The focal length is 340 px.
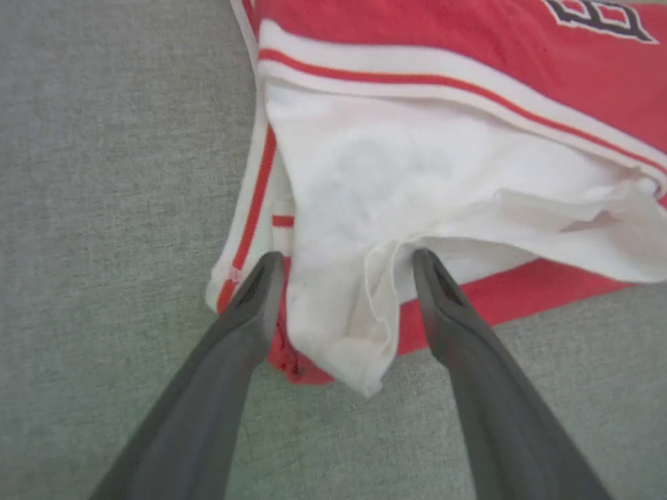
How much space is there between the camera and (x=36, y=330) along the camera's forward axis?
0.103 meters

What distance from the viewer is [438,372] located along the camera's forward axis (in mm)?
125

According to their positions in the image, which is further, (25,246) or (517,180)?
(517,180)

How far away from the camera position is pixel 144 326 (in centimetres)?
10.8

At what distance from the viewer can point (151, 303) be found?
0.110m

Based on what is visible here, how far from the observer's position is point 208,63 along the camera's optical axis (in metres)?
0.129

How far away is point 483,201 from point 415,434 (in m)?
0.089

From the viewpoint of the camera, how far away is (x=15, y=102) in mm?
115

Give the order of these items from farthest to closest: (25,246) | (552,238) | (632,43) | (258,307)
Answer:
(632,43) > (552,238) > (25,246) > (258,307)

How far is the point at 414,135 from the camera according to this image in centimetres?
12.9

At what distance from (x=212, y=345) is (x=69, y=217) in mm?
77

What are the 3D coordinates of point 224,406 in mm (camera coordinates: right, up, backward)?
(-22, -31, -68)

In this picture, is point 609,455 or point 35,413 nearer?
point 35,413

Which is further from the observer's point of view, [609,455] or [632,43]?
[632,43]

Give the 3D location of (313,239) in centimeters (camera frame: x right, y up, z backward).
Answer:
(-0.7, 0.4, -11.8)

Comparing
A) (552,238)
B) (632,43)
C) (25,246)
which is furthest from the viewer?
(632,43)

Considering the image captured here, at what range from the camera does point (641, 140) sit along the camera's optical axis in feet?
0.491

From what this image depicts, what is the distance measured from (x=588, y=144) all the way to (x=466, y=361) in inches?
5.02

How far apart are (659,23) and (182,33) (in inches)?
9.65

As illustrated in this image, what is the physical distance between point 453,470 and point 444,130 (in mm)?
127

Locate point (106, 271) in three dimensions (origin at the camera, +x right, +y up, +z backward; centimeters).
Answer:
(-7.3, -0.7, -10.9)

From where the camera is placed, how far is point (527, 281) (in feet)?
0.445

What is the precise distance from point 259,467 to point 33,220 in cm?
10.9
